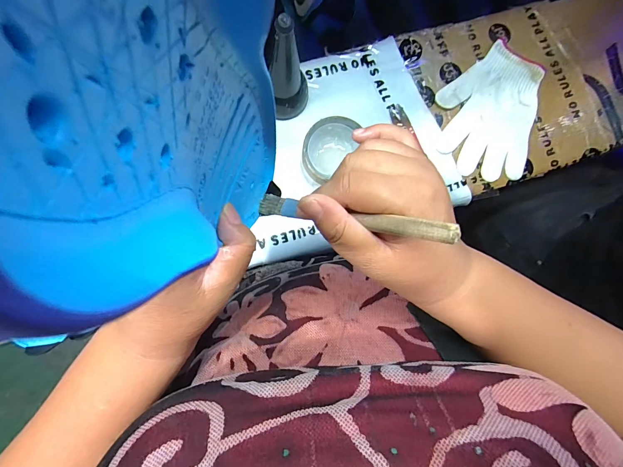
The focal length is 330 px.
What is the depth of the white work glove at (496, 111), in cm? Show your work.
Endpoints: (496, 41), (496, 181)
True span ~ 20.0 cm
Span in pixels = 181 - 41 = 140 px
Distance from the camera = focal length * true span / span in pixels = 330 * 20.0 / 140 = 47.1 cm
